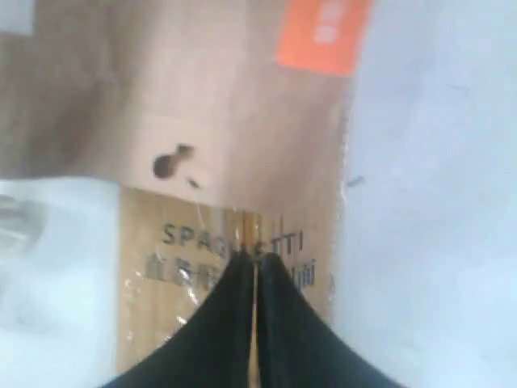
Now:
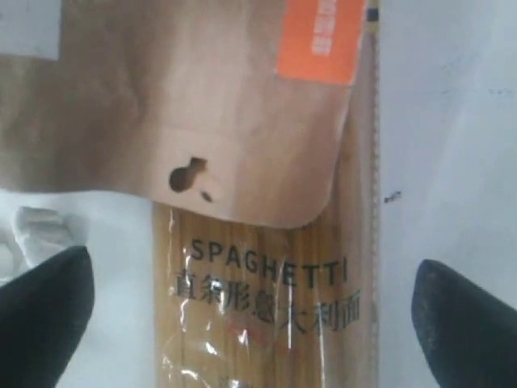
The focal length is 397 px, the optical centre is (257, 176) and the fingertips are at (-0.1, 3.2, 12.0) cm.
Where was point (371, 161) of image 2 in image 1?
[340, 147]
